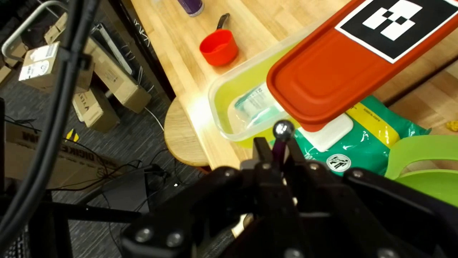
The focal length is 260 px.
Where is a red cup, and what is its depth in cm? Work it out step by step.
Pixel: (223, 54)
Opposite edges: (211, 33), (238, 54)
Size in pixels = sqrt((238 - 211)^2 + (54 - 33)^2) = 34 px
Actual size ≈ 7.3 cm
Distance = focal length * actual size / size in pixels = 260 * 7.3 / 34 = 55.8 cm
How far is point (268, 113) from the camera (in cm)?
42.5
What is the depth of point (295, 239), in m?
0.074
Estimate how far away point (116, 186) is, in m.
1.619
